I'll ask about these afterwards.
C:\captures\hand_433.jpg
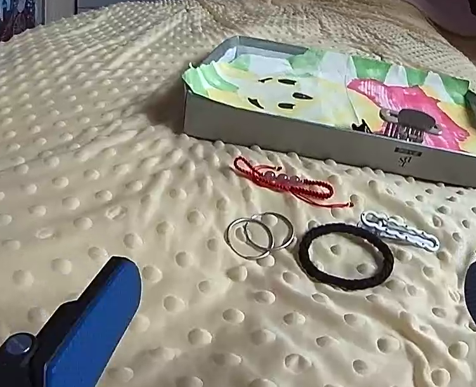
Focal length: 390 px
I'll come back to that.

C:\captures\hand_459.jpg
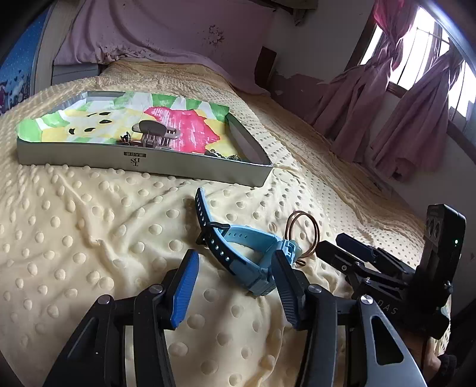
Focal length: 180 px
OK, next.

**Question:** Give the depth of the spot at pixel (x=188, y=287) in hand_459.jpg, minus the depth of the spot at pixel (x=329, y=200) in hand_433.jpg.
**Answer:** -17.1 cm

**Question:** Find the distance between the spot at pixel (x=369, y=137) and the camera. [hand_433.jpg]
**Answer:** 28.1 cm

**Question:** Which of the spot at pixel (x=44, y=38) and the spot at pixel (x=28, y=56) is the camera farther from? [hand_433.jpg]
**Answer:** the spot at pixel (x=44, y=38)

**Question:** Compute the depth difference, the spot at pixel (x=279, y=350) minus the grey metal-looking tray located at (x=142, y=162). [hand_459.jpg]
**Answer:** -6.3 cm

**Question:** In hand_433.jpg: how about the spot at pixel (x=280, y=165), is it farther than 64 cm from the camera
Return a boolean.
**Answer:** false

